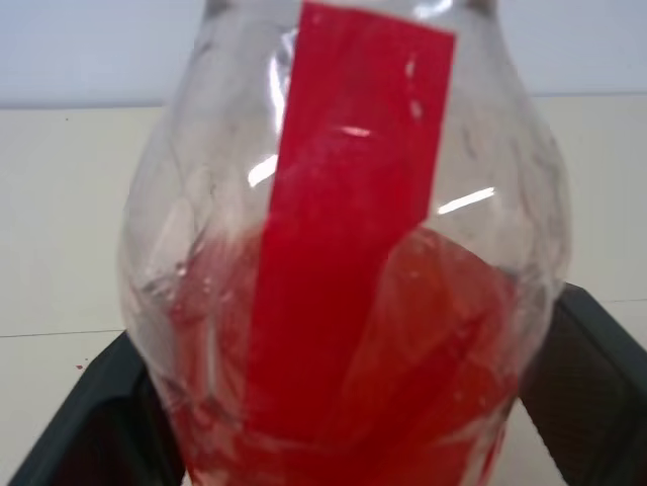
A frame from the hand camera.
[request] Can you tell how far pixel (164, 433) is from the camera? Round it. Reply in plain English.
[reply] Looks like 6 centimeters.
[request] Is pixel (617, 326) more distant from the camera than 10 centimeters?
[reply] no
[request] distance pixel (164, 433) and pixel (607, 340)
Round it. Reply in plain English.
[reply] Roughly 7 centimeters in a straight line.
